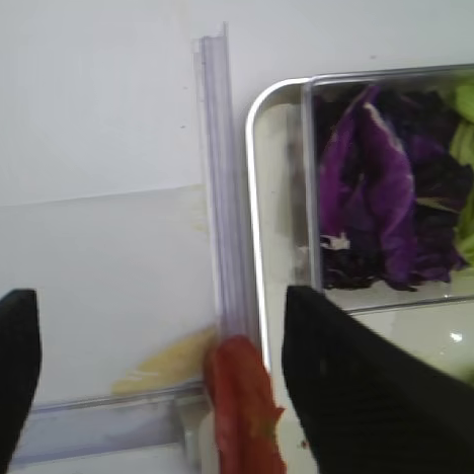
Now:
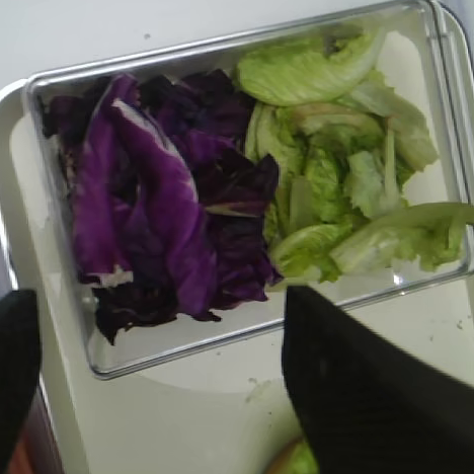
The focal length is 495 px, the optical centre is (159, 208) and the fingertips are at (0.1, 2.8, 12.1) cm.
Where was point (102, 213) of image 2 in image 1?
[334, 190]
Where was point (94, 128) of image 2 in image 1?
[343, 123]
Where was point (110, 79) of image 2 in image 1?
[365, 87]
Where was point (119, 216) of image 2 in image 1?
[341, 196]
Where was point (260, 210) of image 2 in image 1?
[460, 207]
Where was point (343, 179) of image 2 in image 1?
out of view
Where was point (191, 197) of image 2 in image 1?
[409, 187]
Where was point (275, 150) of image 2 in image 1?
[472, 162]
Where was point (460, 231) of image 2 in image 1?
out of view
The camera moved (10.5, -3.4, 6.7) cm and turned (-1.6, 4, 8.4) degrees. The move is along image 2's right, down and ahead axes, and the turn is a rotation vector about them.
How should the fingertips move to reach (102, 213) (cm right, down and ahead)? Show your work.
In image 1: (334, 190)
Lens distortion: small
Corrected for the turn = (334, 190) rotated by (1.6, -4, -8.4) degrees = (291, 154)
Disparity in x = 291 - 102 = 189 px
Pixels from centre = 291 - 159 = 132 px
Depth = (focal length · move right - pixels from centre · move ahead) / disparity = (495 · 10.5 - 132 · 6.7) / 189 = (5197.5 - 884.4) / 189 = 4313.1 / 189 = 22.8 cm
Right of the camera = (x - centre x) · depth / focal length = (102 - 159) · 22.8 / 495 = -2.6 cm
Down from the camera = (y - centre y) · depth / focal length = (213 - 208) · 22.8 / 495 = 0.2 cm
Offset = (right, down, depth) - fingertips = (-2.6, 0.2, 22.8) - (0.1, 2.8, 12.1) = (-2.7, -2.6, 10.7) cm
Between the fingers? no
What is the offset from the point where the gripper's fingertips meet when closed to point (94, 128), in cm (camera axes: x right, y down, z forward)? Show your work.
In image 1: (343, 123)
Lens distortion: small
Corrected for the turn = (343, 123) rotated by (1.6, -4, -8.4) degrees = (291, 88)
Disparity in x = 291 - 94 = 197 px
Pixels from centre = 291 - 159 = 132 px
Depth = (focal length · move right - pixels from centre · move ahead) / disparity = (495 · 10.5 - 132 · 6.7) / 197 = (5197.5 - 884.4) / 197 = 4313.1 / 197 = 21.9 cm
Right of the camera = (x - centre x) · depth / focal length = (94 - 159) · 21.9 / 495 = -2.9 cm
Down from the camera = (y - centre y) · depth / focal length = (128 - 208) · 21.9 / 495 = -3.5 cm
Offset = (right, down, depth) - fingertips = (-2.9, -3.5, 21.9) - (0.1, 2.8, 12.1) = (-3.0, -6.3, 9.8) cm
Between the fingers? no
